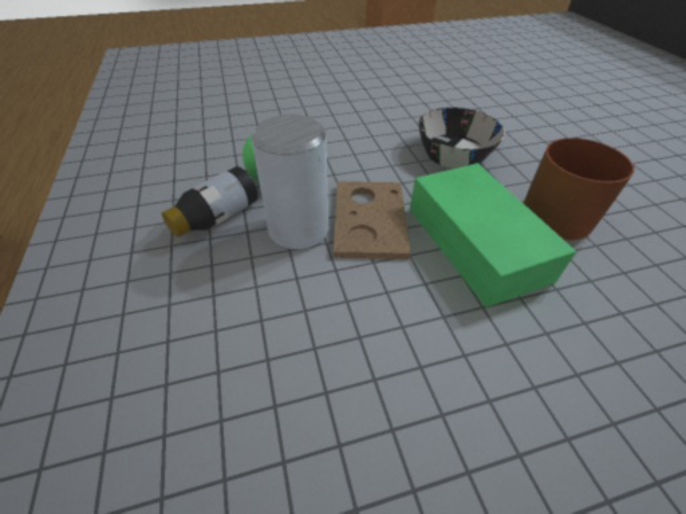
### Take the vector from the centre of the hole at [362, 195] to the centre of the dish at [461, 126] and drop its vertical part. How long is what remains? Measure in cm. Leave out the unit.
17.1

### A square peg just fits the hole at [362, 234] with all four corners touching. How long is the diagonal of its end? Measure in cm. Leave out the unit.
3.1

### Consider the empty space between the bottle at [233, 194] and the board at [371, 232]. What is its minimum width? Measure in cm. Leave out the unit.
9.0

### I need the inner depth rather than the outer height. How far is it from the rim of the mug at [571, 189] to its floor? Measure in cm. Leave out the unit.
7.4

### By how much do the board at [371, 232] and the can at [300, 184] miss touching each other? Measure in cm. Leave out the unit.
0.7

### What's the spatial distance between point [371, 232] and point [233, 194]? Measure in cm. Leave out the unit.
15.5

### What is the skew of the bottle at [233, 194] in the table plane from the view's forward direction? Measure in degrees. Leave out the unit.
42

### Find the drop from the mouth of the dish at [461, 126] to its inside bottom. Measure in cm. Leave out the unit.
3.4

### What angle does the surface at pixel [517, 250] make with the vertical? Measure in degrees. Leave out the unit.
90

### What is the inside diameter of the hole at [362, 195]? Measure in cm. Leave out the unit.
3.0

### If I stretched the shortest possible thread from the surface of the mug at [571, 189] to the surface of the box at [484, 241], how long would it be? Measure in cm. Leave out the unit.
3.3

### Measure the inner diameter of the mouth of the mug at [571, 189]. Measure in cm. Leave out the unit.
7.9

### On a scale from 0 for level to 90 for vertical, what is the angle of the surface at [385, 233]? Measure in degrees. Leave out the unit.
0

